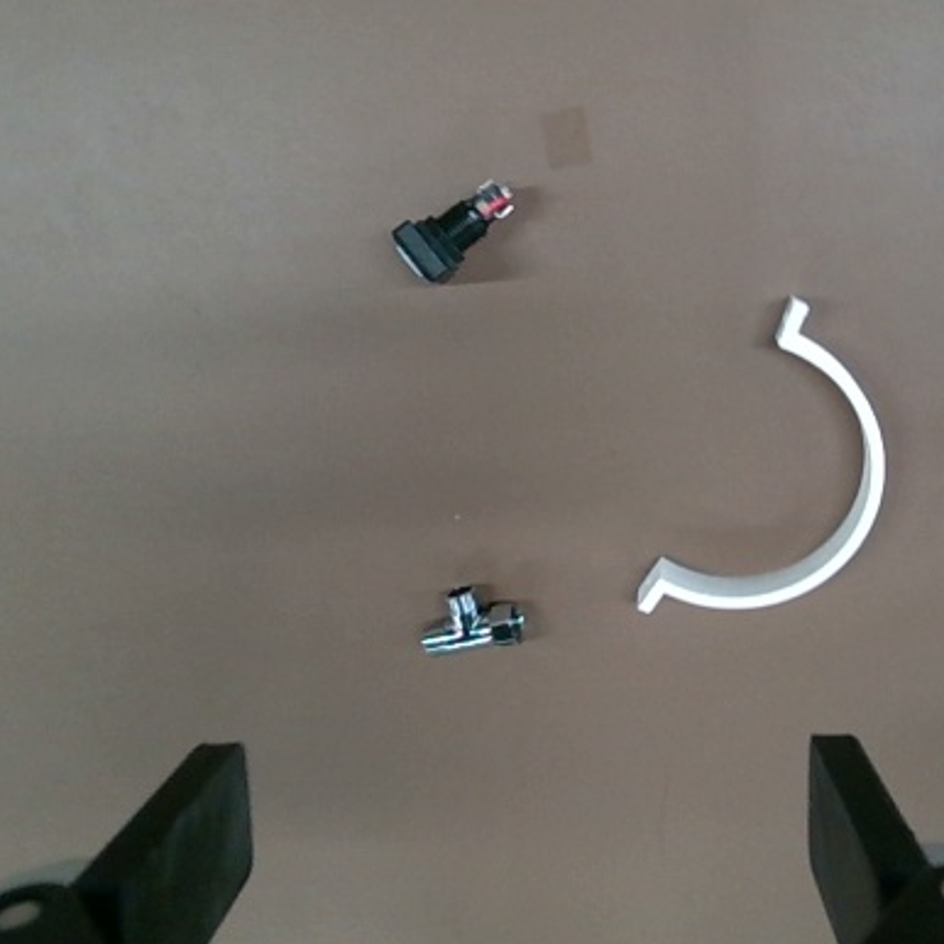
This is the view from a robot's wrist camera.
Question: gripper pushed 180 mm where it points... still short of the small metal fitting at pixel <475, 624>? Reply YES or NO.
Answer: YES

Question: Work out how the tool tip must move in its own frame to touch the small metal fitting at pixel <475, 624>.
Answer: The gripper should go 6.0 cm left, 10.2 cm down and 38.4 cm forward.

